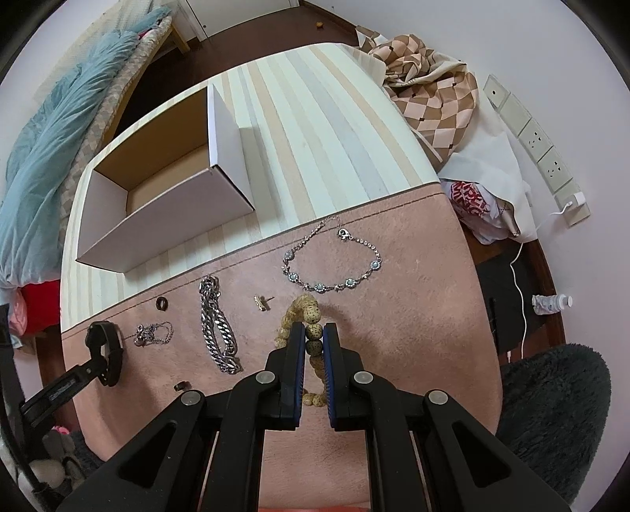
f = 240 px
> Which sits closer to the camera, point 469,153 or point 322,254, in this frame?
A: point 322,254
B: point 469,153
A
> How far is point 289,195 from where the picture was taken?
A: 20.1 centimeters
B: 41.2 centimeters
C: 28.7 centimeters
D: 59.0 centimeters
A
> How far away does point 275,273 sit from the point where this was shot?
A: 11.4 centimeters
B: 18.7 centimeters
B
